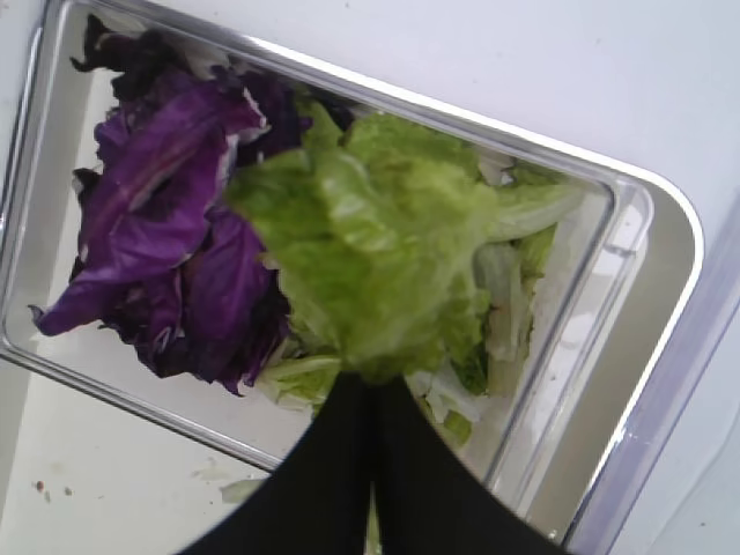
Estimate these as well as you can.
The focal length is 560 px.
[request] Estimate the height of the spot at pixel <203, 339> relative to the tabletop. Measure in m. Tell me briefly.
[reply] Its height is 0.032 metres.
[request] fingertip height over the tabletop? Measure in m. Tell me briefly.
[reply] The drop is 0.116 metres.
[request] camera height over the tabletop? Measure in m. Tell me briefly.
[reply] The camera is at 0.225 metres.
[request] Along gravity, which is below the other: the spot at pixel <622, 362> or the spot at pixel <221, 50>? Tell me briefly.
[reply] It's the spot at pixel <622, 362>.
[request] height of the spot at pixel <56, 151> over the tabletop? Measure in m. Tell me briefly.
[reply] It's 0.015 metres up.
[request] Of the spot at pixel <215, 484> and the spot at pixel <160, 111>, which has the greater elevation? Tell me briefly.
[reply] It's the spot at pixel <160, 111>.
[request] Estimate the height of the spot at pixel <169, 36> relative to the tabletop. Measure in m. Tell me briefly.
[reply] It's 0.026 metres up.
